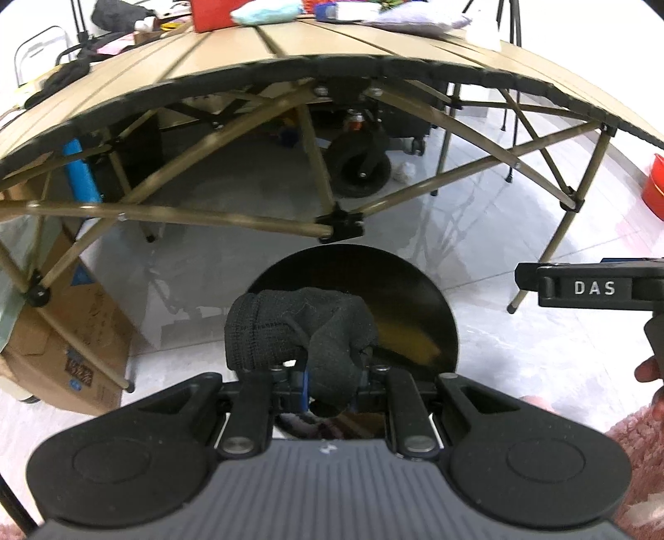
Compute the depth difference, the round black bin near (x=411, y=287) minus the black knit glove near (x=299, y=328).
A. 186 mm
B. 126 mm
A. 186 mm
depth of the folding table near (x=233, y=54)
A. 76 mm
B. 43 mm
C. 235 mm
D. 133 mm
D. 133 mm
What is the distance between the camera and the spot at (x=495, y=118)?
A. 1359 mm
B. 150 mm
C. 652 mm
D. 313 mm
A. 1359 mm
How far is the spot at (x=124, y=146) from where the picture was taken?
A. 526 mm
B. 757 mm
A. 526 mm
